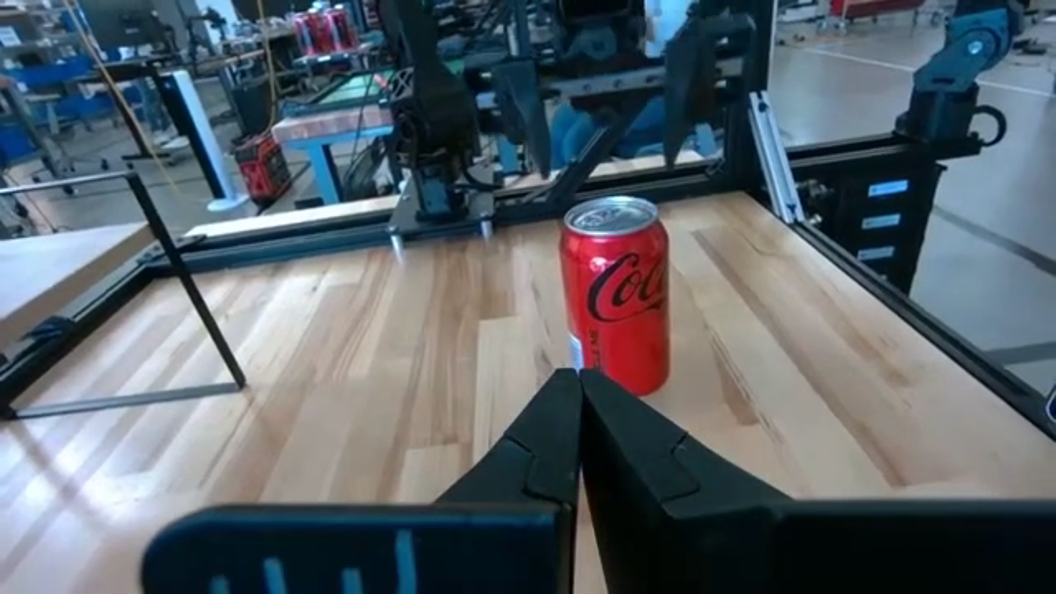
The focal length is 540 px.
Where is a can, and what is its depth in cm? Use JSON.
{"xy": [616, 317], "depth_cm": 31.5}
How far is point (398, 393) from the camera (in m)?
0.40
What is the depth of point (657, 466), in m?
0.07
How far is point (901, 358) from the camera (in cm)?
35.3
